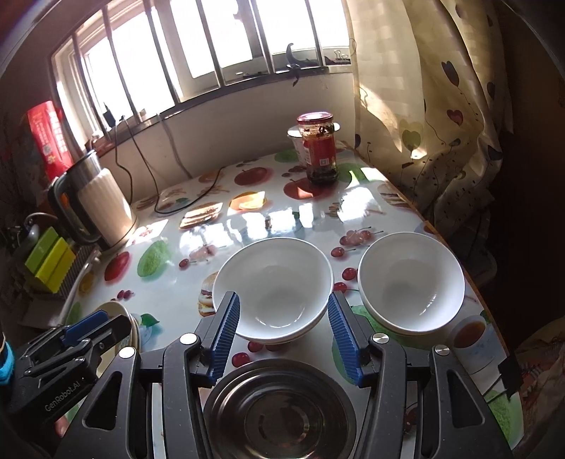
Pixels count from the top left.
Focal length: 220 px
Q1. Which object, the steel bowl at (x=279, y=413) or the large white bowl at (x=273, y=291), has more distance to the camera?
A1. large white bowl

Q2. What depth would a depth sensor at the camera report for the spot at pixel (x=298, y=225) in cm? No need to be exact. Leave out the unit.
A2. 34

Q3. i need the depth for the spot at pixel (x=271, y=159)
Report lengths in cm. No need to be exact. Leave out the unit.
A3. 55

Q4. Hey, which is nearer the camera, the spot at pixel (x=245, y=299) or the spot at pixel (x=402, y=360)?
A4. spot at pixel (x=402, y=360)

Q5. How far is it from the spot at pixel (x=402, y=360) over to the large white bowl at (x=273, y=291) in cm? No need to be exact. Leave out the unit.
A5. 17

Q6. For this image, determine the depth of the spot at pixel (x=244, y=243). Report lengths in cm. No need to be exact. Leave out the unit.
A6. 34

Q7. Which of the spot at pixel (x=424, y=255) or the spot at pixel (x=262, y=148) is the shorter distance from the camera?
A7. spot at pixel (x=424, y=255)

